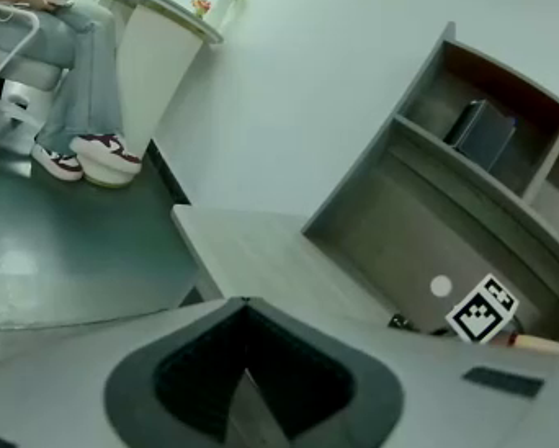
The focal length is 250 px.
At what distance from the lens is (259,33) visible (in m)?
0.849

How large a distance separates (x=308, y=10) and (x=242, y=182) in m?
0.717

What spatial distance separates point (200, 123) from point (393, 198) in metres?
0.880

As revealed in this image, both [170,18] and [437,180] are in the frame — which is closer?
[437,180]

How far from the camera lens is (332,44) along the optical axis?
68.6 cm

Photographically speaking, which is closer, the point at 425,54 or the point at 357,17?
the point at 425,54

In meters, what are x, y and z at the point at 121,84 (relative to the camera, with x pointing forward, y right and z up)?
(0.663, -0.549, 0.477)

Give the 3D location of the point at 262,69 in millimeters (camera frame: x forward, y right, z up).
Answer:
(842, -56, 601)

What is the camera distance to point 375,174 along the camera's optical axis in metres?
0.618

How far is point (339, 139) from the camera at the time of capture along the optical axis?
2.286ft

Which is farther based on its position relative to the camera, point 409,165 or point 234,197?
point 234,197

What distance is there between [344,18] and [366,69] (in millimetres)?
233

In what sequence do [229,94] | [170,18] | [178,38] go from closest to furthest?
[170,18], [178,38], [229,94]

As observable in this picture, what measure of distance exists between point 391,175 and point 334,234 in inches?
8.54

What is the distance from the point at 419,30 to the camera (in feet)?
1.768

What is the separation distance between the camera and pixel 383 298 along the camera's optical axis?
1.971ft

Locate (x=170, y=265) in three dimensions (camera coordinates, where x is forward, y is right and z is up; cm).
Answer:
(82.1, -37.6, -15.6)

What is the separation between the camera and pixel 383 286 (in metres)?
0.620

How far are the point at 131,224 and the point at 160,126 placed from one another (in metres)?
0.697

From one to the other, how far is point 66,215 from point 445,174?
1095mm

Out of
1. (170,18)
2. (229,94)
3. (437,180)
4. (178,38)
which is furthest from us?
(229,94)

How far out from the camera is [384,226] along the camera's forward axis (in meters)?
0.615

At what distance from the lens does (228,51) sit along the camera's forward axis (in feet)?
3.105
